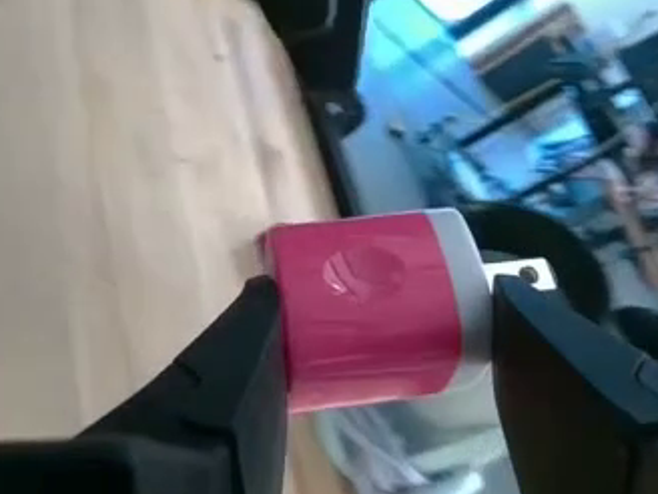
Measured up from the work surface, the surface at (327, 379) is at 19.6 centimetres.
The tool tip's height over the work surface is 20.4 centimetres.
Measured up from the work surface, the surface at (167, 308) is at 0.0 centimetres.
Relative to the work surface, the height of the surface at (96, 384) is 0.0 centimetres.
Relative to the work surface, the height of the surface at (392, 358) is 20.5 centimetres.
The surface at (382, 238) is 20.9 centimetres above the work surface.
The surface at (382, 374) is 20.2 centimetres above the work surface.
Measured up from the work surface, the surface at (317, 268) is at 20.1 centimetres.
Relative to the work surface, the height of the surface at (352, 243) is 20.5 centimetres.
